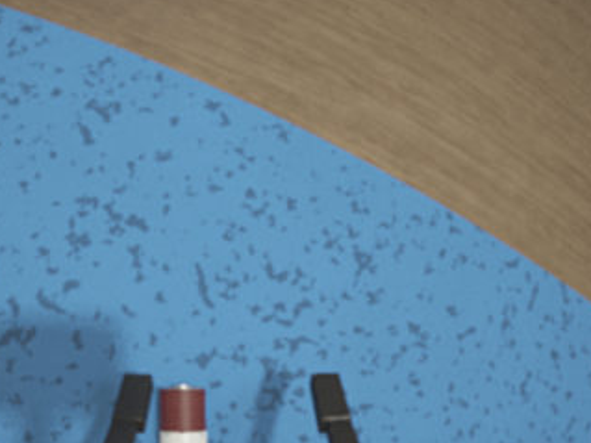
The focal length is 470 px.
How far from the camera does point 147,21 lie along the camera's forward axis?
1.192 m

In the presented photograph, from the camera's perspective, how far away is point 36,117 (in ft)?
0.653

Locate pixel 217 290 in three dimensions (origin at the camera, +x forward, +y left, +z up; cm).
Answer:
(20.0, 3.3, -2.9)

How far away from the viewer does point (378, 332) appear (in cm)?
21.8

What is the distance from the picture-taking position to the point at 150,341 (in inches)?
7.26

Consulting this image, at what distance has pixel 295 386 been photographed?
0.648ft

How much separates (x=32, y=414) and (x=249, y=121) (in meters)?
0.169

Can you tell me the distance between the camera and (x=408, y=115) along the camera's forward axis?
1.352m

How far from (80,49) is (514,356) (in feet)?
0.935

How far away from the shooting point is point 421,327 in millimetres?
226

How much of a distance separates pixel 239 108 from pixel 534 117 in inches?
64.59

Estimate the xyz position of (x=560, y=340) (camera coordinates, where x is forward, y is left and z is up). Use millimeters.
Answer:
(255, -165, -68)

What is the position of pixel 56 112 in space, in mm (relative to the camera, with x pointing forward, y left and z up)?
(203, 112, 55)

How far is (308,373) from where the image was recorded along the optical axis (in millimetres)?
201

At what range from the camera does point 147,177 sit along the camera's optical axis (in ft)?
0.678
